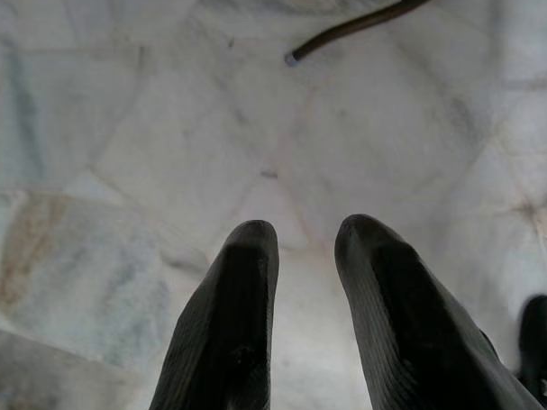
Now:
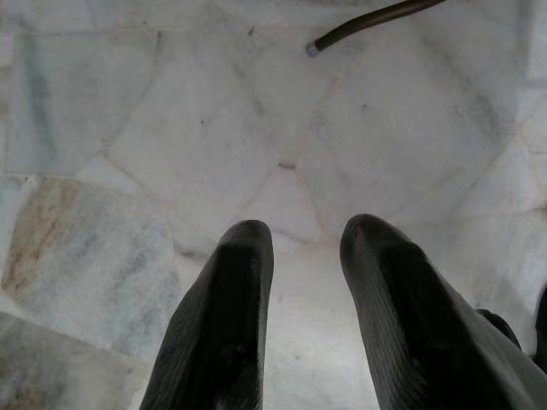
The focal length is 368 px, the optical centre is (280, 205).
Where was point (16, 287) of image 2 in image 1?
[7, 302]
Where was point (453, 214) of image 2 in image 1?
[434, 216]
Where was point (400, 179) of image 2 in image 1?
[381, 184]
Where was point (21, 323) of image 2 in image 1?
[13, 338]
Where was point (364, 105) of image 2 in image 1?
[343, 112]
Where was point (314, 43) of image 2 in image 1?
[292, 53]
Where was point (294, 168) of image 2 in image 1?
[276, 176]
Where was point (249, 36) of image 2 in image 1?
[229, 48]
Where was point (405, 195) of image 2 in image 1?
[386, 199]
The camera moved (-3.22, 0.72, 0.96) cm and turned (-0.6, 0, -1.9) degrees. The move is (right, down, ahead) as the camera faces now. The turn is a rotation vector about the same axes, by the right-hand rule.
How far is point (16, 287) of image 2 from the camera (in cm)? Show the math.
Match in image 1: (7, 302)
Lens distortion: small
Without the rotation = (7, 302) rotated by (0.6, 0, 1.9) degrees = (5, 289)
Shift in x = 5 − 16 = -11 px
Pixels from centre = 5 − 280 = -275 px
Depth = (focal length × move right − pixels from centre × move ahead) ÷ shift = (368 × (-3.22) − (-275) × 0.96) ÷ (-11) = (-1184.96 − (-264)) ÷ (-11) = -920.96 ÷ (-11) = 83.7 cm
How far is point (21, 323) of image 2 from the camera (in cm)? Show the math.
Match in image 1: (13, 338)
Lens distortion: small
Without the rotation = (13, 338) rotated by (0.6, 0, 1.9) degrees = (10, 325)
Shift in x = 10 − 21 = -11 px
Pixels from centre = 10 − 280 = -270 px
Depth = (focal length × move right − pixels from centre × move ahead) ÷ shift = (368 × (-3.22) − (-270) × 0.96) ÷ (-11) = (-1184.96 − (-259.2)) ÷ (-11) = -925.76 ÷ (-11) = 84.2 cm
